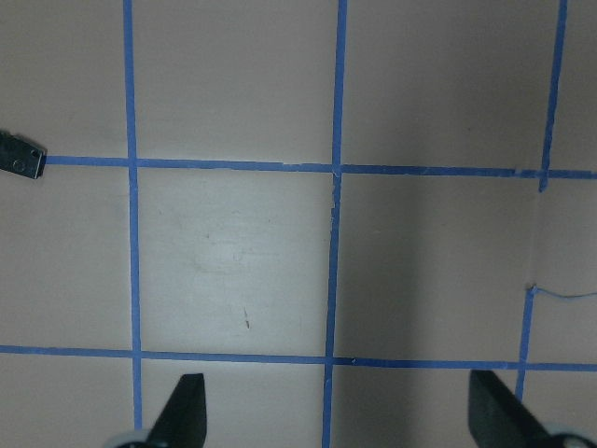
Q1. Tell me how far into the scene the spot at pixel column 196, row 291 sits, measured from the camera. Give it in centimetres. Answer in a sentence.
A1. From the viewpoint of this photo, the spot at pixel column 196, row 291 is 53.3 centimetres away.

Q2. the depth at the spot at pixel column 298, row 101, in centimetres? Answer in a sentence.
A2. The camera sees the spot at pixel column 298, row 101 at a depth of 49.8 centimetres.

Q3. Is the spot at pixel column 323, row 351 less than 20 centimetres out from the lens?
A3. no

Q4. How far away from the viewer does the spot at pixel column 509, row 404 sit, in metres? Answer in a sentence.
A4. Measured from the camera, the spot at pixel column 509, row 404 is 0.120 metres away.

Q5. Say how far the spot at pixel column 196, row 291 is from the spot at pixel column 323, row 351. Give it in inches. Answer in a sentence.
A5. distance from the spot at pixel column 196, row 291 to the spot at pixel column 323, row 351 is roughly 6.9 inches

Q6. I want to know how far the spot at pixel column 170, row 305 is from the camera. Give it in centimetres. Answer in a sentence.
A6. Along the camera's viewing axis, the spot at pixel column 170, row 305 is 53.6 centimetres out.

